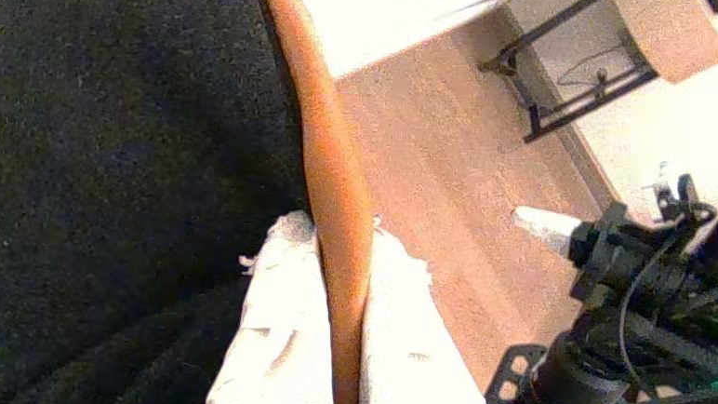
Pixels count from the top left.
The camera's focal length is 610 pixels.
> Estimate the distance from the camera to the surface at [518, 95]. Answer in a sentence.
Seen from the camera, the surface at [518, 95] lies at a depth of 228 cm.
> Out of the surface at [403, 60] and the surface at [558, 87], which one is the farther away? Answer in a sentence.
Seen from the camera, of the surface at [403, 60] and the surface at [558, 87] the further one is the surface at [558, 87].
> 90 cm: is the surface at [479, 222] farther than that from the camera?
yes
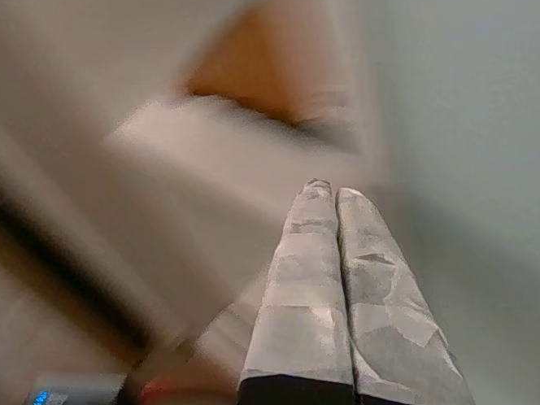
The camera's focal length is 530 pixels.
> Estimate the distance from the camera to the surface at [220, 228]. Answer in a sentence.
Seen from the camera, the surface at [220, 228] lies at a depth of 91 cm.
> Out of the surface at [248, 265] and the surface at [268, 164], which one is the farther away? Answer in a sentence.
Seen from the camera, of the surface at [248, 265] and the surface at [268, 164] the further one is the surface at [248, 265].
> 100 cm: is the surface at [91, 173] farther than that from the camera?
no
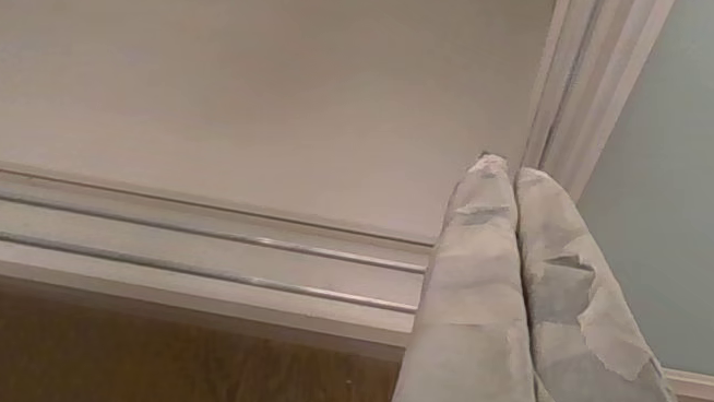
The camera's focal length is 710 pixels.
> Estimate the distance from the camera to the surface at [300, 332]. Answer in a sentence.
Seen from the camera, the surface at [300, 332] lies at a depth of 72 cm.
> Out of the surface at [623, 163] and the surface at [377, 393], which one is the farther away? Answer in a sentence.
Seen from the camera, of the surface at [623, 163] and the surface at [377, 393] the further one is the surface at [377, 393].
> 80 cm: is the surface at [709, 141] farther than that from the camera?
no
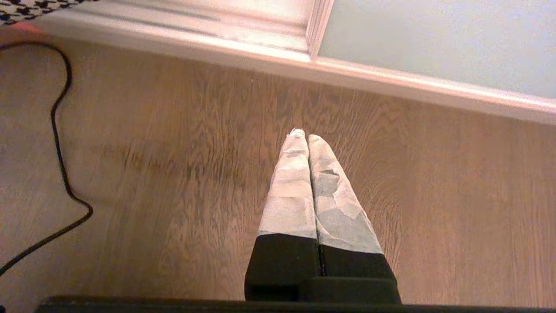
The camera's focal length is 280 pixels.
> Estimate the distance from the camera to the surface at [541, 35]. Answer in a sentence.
Seen from the camera, the surface at [541, 35] lies at a depth of 47 cm.
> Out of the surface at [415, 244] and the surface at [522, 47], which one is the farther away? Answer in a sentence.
Seen from the camera, of the surface at [415, 244] and the surface at [522, 47] the further one is the surface at [415, 244].
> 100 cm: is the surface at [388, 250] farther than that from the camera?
no
